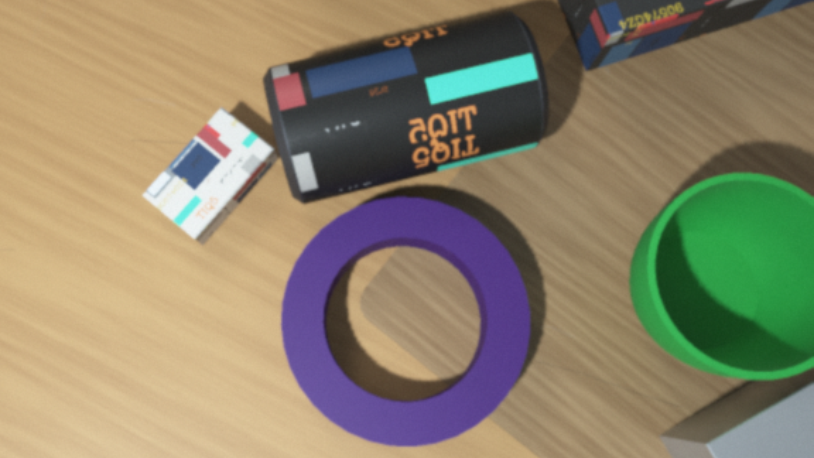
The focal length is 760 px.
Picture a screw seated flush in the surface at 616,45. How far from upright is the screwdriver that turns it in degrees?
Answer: 90°
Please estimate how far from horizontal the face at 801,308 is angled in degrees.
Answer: 78°
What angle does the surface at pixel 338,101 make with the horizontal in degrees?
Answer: 2°
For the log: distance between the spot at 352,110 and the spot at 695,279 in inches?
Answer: 7.4 inches
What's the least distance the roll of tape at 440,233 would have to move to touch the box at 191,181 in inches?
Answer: 1.8 inches
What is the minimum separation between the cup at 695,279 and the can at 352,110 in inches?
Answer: 2.4 inches
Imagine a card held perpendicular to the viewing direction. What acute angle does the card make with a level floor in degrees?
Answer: 12°
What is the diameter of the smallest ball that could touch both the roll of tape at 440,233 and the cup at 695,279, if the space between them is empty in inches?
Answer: 1.8 inches
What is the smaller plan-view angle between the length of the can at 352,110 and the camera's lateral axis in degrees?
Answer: 15°
